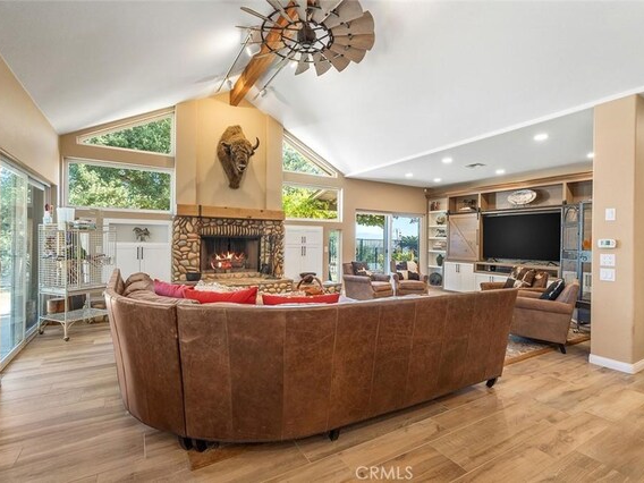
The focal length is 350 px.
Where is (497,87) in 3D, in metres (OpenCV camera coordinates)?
(2.11, -1.84, 4.18)

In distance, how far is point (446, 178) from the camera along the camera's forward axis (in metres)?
8.16

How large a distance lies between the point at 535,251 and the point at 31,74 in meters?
8.32

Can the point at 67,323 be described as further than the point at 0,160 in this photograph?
Yes

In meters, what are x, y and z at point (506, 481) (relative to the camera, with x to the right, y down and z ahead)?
(0.98, 1.27, 1.84)

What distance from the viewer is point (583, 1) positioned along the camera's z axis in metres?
2.87

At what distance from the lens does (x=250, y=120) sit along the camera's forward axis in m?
7.19

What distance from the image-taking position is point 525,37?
342 centimetres

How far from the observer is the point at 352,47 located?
3501 mm

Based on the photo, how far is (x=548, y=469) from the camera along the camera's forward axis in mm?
1937

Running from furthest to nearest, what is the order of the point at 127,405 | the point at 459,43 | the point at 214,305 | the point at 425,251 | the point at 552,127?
the point at 425,251 > the point at 552,127 > the point at 459,43 > the point at 127,405 > the point at 214,305

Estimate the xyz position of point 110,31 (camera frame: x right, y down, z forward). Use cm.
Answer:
(-191, -191, 325)

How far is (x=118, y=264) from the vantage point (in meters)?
6.05

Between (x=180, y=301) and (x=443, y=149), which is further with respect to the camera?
(x=443, y=149)

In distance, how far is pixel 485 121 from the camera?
4.84 metres

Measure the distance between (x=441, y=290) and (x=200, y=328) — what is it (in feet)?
26.2

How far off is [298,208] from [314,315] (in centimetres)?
612

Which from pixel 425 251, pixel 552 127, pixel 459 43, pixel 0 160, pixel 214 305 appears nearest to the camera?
pixel 214 305

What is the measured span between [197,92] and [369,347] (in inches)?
224

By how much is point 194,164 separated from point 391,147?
12.0 ft

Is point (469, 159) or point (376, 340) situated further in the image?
point (469, 159)

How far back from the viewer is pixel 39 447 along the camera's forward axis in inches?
85.6

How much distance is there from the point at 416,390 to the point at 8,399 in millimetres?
3117
